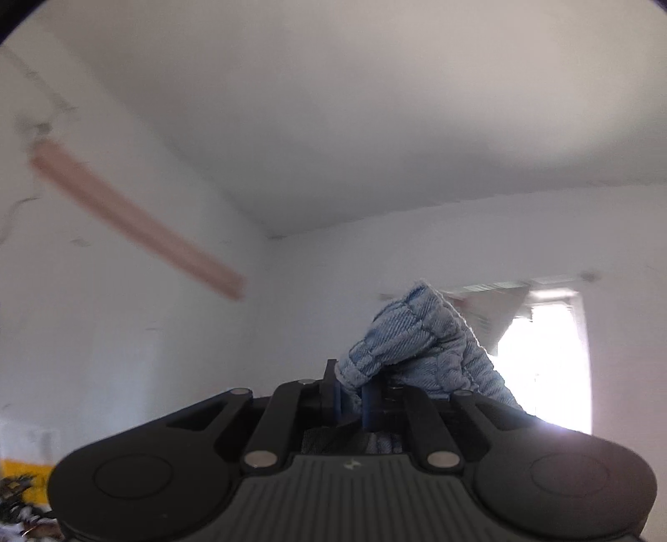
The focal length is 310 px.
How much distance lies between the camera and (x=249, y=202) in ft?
6.77

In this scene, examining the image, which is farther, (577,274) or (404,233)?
(404,233)

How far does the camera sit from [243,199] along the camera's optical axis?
203.8cm

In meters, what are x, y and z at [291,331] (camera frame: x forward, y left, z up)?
(1.958, 0.378, -0.250)

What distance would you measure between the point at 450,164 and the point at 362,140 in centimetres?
49.7

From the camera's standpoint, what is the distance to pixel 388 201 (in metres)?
1.92

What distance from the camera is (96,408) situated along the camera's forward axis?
1.05 metres

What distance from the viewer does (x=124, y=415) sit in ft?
3.92

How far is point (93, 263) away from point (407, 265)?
5.681 feet

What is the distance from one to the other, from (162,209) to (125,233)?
299 mm

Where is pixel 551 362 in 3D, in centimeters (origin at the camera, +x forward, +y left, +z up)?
(127.7, -99.2, -34.5)

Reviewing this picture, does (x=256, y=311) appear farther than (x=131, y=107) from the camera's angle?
Yes

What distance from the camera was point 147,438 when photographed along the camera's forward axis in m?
0.06

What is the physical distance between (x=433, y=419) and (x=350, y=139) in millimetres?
1644

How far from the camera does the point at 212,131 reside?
1.48m

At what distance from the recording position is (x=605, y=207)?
1315mm

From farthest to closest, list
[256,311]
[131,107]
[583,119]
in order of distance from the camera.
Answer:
[256,311]
[131,107]
[583,119]
